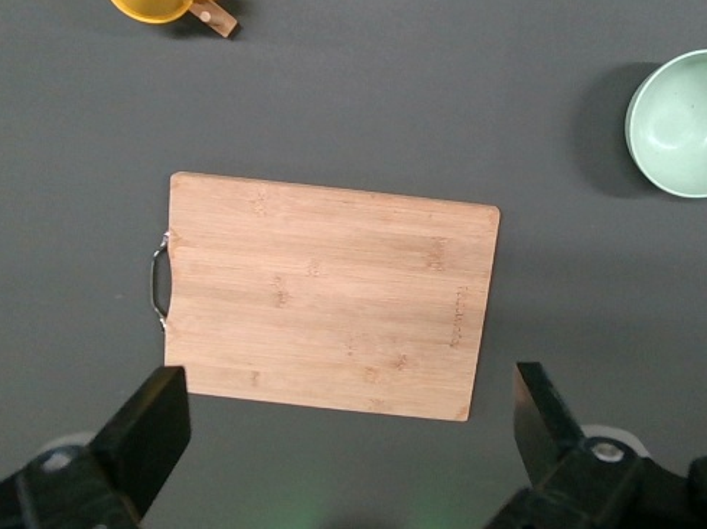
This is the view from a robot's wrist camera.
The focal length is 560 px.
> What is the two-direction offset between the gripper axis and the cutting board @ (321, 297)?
60 millimetres to the left / 86 millimetres down.
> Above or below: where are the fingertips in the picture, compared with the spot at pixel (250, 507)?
Above.
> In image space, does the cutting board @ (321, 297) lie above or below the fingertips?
Above.
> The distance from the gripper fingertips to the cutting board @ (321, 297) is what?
About 421 millimetres.
